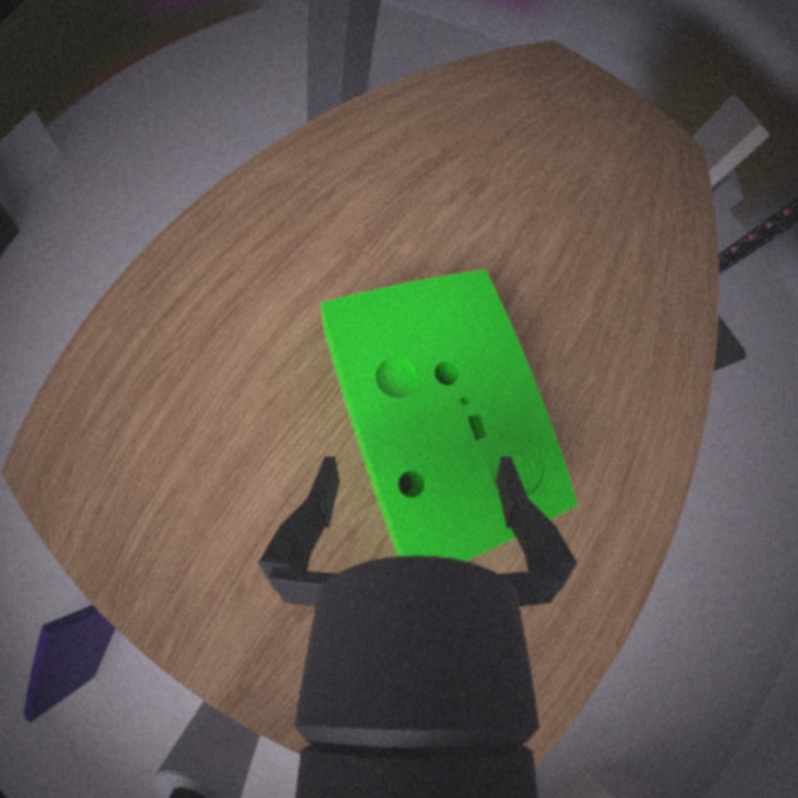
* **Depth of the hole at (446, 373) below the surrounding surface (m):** 0.034 m
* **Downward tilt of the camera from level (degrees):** 74 deg
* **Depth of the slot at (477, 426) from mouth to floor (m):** 0.015 m
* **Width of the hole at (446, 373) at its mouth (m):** 0.018 m
